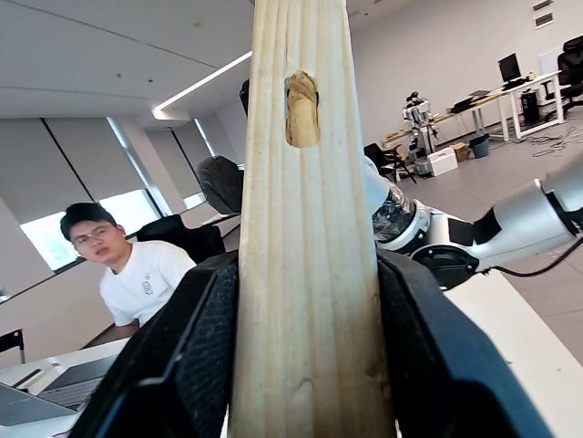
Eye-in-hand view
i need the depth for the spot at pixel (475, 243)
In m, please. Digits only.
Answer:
0.30
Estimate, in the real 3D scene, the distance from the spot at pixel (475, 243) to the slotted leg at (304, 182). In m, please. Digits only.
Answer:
0.29
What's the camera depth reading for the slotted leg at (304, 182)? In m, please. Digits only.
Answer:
0.08
